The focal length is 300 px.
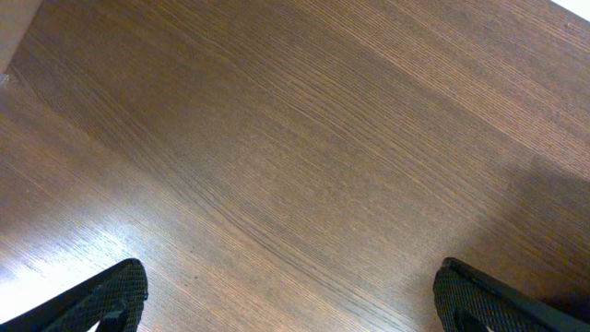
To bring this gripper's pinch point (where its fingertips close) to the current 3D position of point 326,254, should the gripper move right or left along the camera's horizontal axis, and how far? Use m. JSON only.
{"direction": "right", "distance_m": 0.037}

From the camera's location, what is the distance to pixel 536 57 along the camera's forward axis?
0.335m

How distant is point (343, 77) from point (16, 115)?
0.437 m

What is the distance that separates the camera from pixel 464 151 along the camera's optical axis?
0.345m

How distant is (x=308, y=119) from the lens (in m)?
0.361

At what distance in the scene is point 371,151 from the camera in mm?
355

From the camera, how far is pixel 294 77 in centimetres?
36.3

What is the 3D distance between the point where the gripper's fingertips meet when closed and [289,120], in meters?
0.284

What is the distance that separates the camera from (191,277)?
0.378 meters

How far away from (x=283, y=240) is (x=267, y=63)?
21.7cm

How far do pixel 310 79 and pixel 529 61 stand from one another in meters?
0.250

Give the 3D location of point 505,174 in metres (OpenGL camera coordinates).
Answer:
(0.240, -0.009, -0.340)

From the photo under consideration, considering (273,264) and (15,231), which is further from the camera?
(15,231)

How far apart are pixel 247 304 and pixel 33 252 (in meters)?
0.300

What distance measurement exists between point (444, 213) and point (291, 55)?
0.855 feet

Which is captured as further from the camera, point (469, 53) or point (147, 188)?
point (147, 188)

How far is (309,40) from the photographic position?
36.0 cm

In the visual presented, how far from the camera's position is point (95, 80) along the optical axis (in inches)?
15.26

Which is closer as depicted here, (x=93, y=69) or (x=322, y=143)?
(x=322, y=143)

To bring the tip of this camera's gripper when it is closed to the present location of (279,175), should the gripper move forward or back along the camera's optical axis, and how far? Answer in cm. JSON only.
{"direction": "forward", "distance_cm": 27.0}

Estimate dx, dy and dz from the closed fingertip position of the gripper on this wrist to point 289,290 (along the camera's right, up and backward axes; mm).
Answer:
(-7, -118, -271)

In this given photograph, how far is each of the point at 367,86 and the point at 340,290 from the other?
0.246 m

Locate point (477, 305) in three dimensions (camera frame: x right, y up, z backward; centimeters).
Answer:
(4.5, -3.5, -7.4)

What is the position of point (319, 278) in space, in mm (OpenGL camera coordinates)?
(28, -136, -363)

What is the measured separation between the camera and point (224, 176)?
0.372 m
